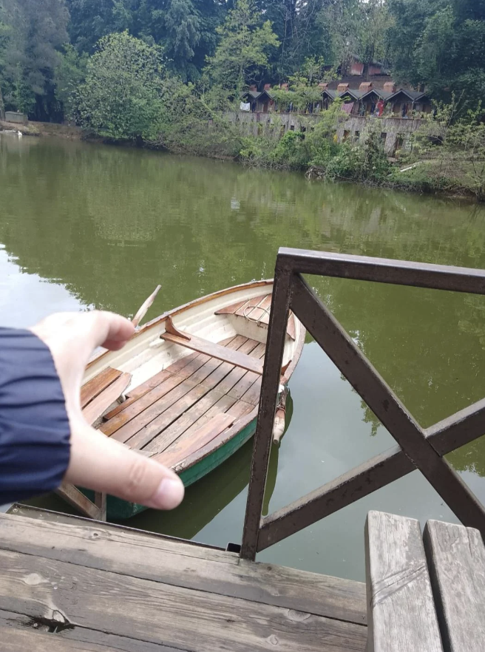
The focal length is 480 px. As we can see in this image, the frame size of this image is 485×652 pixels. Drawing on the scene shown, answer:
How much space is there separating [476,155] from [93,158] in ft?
54.1

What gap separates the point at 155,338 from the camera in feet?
14.9

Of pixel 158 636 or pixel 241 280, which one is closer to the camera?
pixel 158 636

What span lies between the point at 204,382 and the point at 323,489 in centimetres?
282

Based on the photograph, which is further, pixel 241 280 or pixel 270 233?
pixel 270 233

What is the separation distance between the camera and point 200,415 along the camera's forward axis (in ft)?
12.4

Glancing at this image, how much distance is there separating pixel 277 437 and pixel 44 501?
1.74m

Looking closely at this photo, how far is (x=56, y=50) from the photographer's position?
33344mm

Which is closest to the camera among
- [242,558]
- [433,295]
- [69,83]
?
[242,558]

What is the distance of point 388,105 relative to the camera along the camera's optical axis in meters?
27.6

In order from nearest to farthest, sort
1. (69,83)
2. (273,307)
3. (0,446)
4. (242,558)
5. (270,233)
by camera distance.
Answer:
(0,446)
(273,307)
(242,558)
(270,233)
(69,83)

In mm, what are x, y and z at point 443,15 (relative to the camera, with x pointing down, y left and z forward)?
(-14421, -9333, 22234)

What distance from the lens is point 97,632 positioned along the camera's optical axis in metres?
1.38

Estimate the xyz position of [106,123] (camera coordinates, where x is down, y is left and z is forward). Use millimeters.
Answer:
(-12427, 8353, 29281)

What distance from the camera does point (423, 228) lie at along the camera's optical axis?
45.3ft

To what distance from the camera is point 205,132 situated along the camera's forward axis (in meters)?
27.8

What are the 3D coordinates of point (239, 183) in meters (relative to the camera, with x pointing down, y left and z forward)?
(-5.70, 0.10, 19.16)

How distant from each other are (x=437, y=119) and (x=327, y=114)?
5.07 metres

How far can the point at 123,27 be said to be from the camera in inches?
1341

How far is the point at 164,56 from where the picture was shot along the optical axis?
107 feet

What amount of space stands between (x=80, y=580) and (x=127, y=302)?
5.81 metres

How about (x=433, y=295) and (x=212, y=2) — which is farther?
(x=212, y=2)

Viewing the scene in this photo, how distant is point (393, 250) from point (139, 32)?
30.5m
